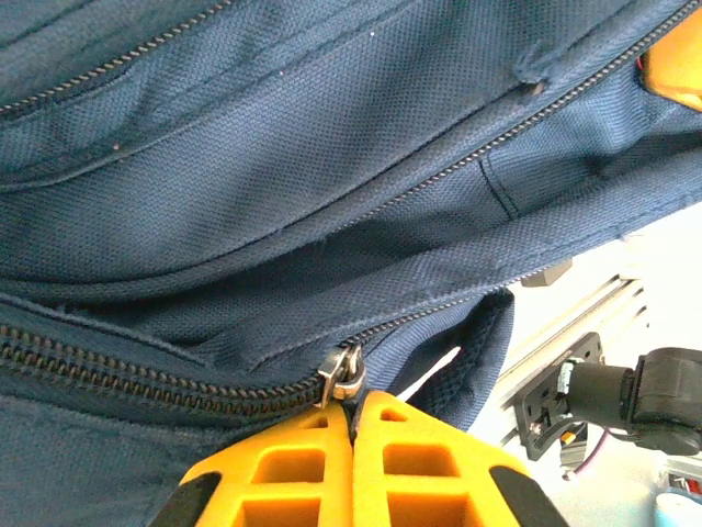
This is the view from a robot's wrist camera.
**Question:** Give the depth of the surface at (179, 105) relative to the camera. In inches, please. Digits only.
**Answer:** 3.4

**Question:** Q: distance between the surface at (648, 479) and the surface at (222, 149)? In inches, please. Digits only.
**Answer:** 31.6

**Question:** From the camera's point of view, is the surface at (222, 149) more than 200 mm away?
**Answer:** no

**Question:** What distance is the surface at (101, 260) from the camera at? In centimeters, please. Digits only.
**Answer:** 9.1

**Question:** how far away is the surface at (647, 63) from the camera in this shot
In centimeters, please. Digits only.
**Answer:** 11.2

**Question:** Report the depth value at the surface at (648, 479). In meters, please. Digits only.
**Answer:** 0.636

